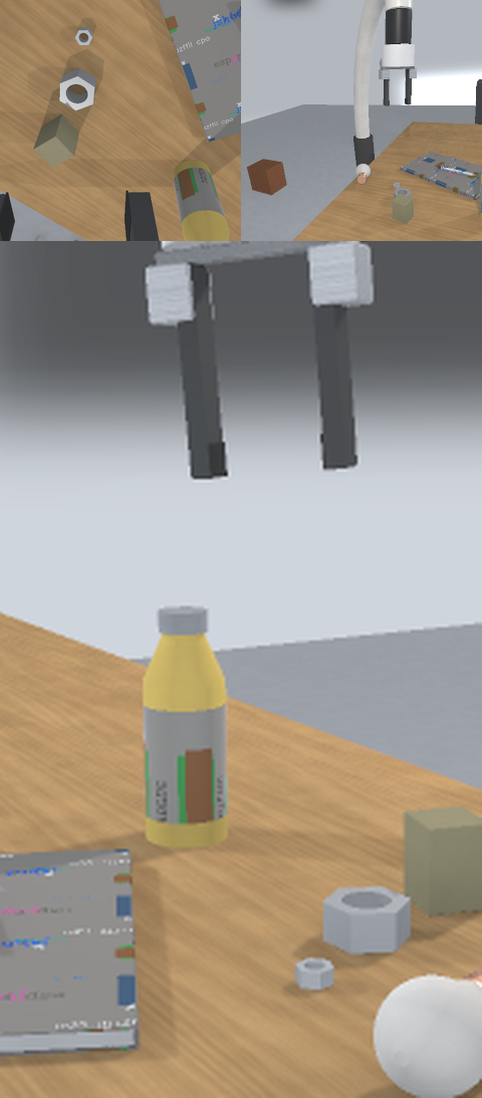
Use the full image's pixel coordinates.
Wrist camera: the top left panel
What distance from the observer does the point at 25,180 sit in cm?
45.9

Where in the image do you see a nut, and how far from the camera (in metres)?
(72, 97), 0.367 metres

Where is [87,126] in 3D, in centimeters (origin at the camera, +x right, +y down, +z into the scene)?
(-4.2, 0.7, 40.2)

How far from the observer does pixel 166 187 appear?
18.19 inches

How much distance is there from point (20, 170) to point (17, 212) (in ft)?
4.239

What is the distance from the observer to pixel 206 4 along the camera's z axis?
30.9 centimetres

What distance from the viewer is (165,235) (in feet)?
1.719

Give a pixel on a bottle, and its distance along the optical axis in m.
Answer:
(198,203), 0.371 m

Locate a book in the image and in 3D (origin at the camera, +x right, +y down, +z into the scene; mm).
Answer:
(239, 62), at (124, -61, 342)

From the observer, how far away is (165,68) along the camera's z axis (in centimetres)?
35.7

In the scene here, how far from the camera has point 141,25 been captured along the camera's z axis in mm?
330

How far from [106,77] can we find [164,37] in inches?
3.06

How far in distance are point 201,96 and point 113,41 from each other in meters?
0.117

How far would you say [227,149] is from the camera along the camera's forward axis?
1.383 ft

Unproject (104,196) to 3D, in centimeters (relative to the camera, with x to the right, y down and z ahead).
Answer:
(-2.4, 11.4, 47.4)

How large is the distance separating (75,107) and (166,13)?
14.0 centimetres

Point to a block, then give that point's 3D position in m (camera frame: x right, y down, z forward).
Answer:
[56,141], at (-0.072, 0.023, 0.356)

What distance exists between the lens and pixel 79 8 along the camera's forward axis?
320 mm
